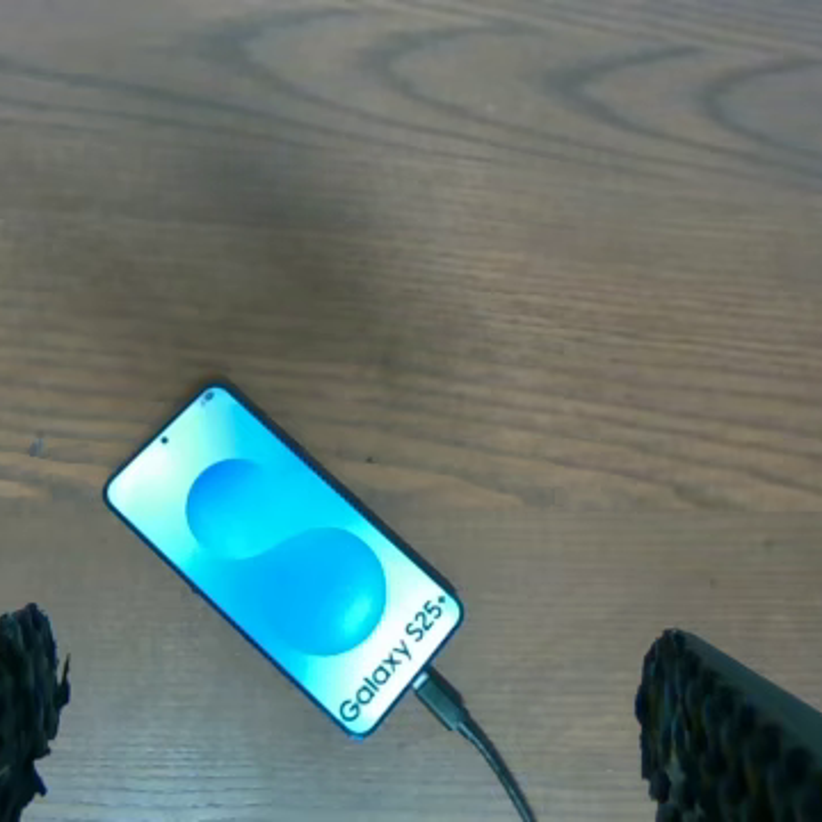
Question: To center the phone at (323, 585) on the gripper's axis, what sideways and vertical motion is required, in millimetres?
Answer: Left: 12 mm, down: 139 mm

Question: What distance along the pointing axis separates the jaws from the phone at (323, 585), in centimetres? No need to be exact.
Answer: 19 cm

